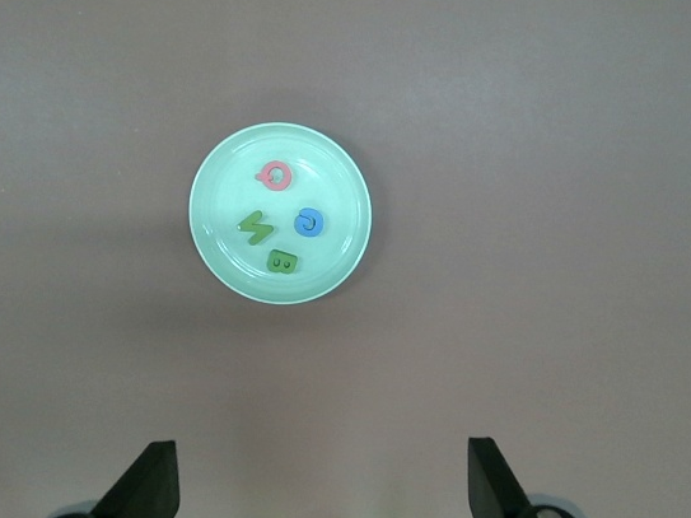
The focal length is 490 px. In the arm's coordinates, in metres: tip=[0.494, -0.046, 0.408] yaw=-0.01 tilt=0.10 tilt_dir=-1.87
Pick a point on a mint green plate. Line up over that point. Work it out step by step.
Mint green plate: at (280, 209)
Spot straight below the gripper: (352, 245)
Error right in the picture ~ -0.080 m
Error up in the picture ~ 0.041 m
Picture right, in the arm's axes = (cos(yaw), sin(yaw)) = (cos(-0.01), sin(-0.01)) = (1.000, -0.010)
Picture up, in the arm's axes = (-sin(yaw), cos(yaw)) = (0.010, 1.000)
Move = error right * picture right + error up * picture up = -0.080 * (1.000, -0.010) + 0.041 * (0.010, 1.000) = (-0.080, 0.042) m
Goal = tip + move = (0.494, -0.046) + (-0.080, 0.042) = (0.414, -0.004) m
Length of the move = sqrt((-0.080)**2 + 0.042**2) = 0.090 m
Lined up before moving (within 0.02 m)? 0.090 >= 0.02, so no
